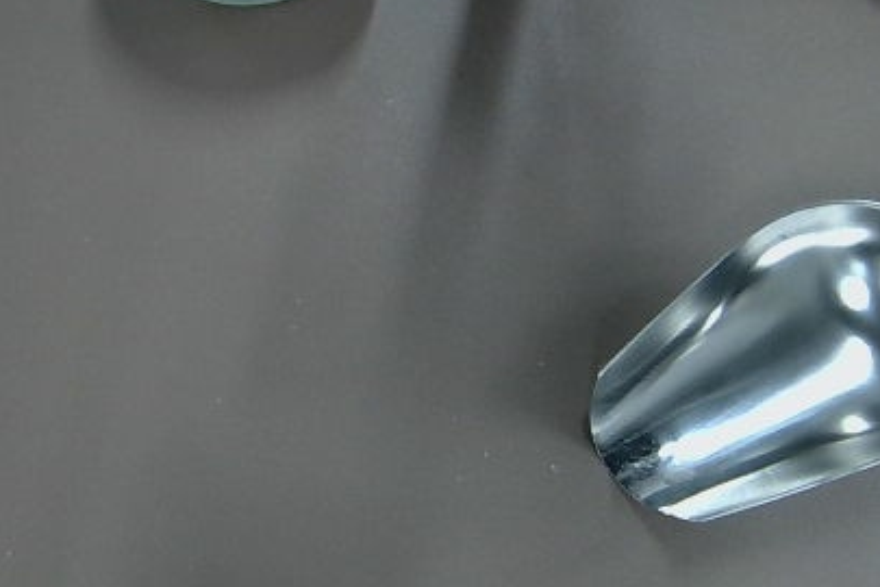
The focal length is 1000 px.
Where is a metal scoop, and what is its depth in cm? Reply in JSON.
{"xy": [828, 346], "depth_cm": 38.5}
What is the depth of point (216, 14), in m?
0.478
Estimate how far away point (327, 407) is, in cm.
42.1
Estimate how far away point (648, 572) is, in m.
0.394
